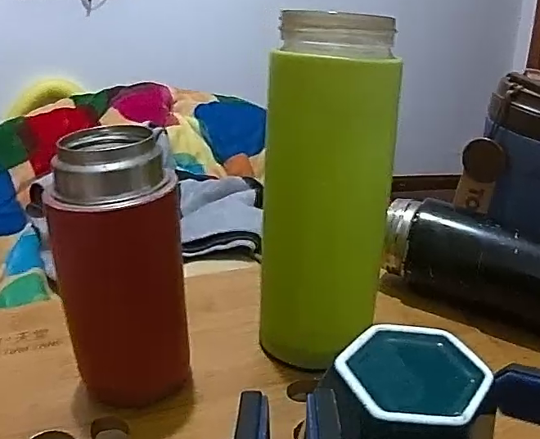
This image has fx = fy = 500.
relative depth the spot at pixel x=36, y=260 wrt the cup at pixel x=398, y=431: 48.7 cm
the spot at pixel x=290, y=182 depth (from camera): 23.1 cm
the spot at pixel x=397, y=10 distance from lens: 203.5 cm
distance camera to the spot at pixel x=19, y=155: 75.1 cm
